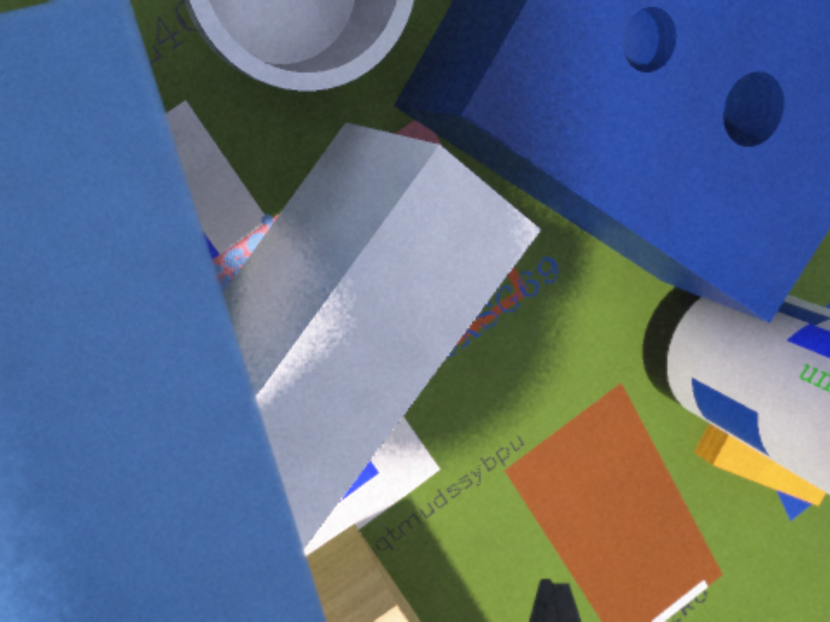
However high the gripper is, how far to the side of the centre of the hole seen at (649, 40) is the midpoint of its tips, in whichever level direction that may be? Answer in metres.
0.145
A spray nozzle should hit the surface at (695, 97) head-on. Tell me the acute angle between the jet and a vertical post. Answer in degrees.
0
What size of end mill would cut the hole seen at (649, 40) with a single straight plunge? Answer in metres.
0.016
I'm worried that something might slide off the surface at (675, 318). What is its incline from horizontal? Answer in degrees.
89
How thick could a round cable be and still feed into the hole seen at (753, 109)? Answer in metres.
0.020
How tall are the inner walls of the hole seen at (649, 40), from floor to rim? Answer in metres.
0.008
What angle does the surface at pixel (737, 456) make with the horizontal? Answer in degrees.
0
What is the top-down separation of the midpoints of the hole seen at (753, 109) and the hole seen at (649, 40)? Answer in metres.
0.040
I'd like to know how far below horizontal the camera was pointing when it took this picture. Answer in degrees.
64
